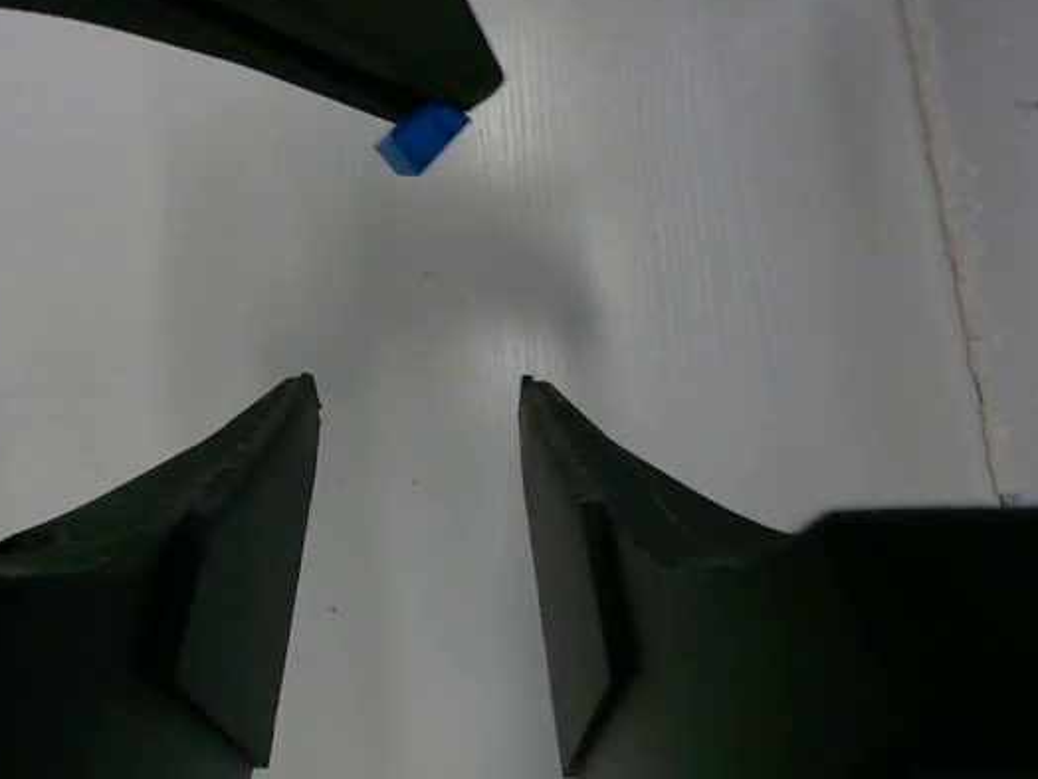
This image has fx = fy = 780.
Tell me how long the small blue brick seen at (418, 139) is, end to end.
0.016 m
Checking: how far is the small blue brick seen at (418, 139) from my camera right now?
0.147 m
